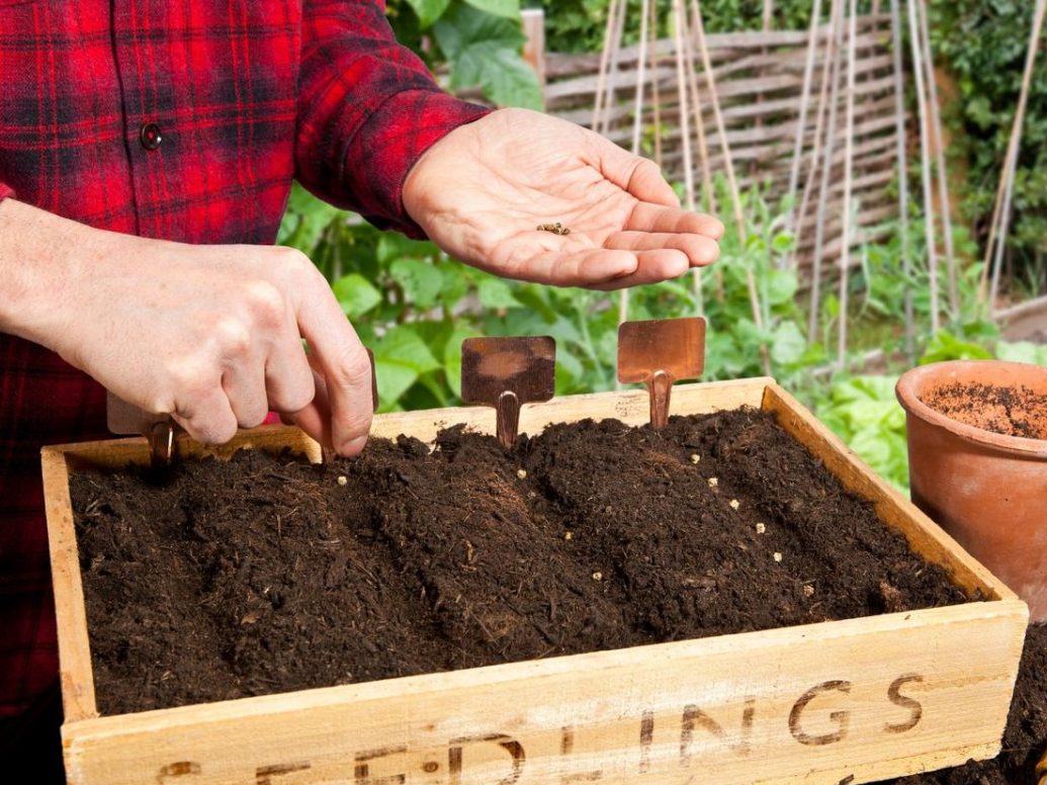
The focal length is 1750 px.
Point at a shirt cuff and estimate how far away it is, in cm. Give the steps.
Pixel: (400, 151)
Endpoints: (363, 212), (438, 91)
Size in the image = sqrt((438 - 363)^2 + (212 - 91)^2) = 142 px
Physical size: about 8.7 cm
Distance from the camera = focal length * physical size / size in the image = 1750 * 8.7 / 142 = 107.2 cm
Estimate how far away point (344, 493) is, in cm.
95.1
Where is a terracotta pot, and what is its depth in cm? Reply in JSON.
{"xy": [1024, 477], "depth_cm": 93.1}
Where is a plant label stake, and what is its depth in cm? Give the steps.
Pixel: (661, 358)
Endpoints: (649, 423), (674, 320)
Size in the image = sqrt((674 - 649)^2 + (423 - 320)^2) = 106 px
Physical size: about 6.2 cm
Distance from the camera = focal length * physical size / size in the image = 1750 * 6.2 / 106 = 102.4 cm
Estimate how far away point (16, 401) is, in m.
1.006
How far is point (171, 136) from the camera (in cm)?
101.6
